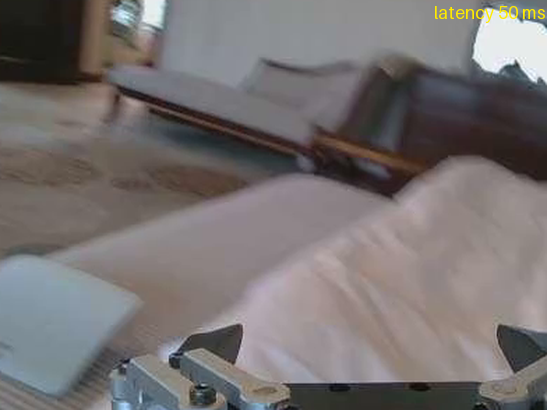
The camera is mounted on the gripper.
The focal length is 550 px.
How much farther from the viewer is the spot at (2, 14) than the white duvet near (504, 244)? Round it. approx. 3.2 m
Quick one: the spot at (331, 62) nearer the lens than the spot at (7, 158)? no
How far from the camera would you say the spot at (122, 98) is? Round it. approx. 3.7 m
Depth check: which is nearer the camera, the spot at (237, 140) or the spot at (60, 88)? the spot at (237, 140)
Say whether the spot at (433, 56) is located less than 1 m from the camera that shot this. no
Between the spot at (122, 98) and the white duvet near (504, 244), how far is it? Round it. approx. 3.3 m
